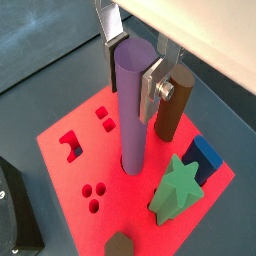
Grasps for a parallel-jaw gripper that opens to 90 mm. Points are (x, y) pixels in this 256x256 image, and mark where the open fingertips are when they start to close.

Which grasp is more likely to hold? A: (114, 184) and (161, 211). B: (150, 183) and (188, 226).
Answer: B

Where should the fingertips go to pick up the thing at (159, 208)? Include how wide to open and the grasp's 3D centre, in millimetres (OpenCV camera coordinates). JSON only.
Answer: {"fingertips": [[155, 163], [198, 219]], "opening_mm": 57, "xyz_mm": [51, 47, 158]}

